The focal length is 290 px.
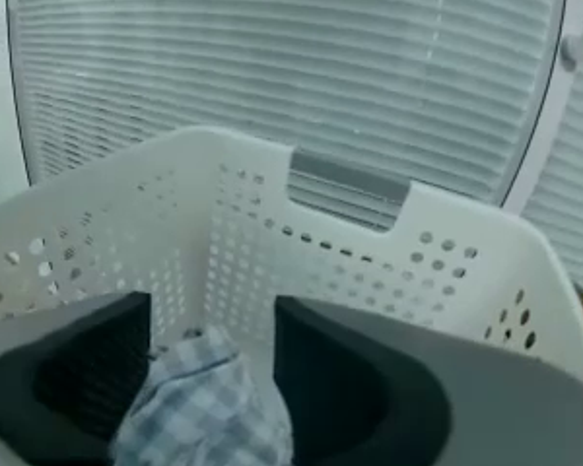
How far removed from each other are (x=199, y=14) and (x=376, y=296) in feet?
1.439

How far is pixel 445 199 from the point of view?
19.4 centimetres

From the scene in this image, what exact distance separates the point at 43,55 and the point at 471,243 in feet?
2.688

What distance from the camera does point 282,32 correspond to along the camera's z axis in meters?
0.350

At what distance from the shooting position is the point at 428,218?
203 millimetres

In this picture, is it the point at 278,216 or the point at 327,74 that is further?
the point at 327,74

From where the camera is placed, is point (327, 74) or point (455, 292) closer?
point (455, 292)

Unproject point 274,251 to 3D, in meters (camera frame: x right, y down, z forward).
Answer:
(-0.014, 0.017, 0.269)

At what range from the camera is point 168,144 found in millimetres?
205

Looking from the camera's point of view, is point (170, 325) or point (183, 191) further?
point (170, 325)

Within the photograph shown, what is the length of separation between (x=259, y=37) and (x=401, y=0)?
20.2cm

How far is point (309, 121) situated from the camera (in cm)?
41.9

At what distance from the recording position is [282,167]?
227mm

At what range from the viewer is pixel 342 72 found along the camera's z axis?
37.1cm

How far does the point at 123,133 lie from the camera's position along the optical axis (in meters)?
0.495

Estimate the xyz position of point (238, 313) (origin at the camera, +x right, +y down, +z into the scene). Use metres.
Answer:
(-0.057, 0.092, 0.337)

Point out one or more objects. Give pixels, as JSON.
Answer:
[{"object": "checked garment", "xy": [205, 445]}]

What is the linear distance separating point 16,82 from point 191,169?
29.19 inches
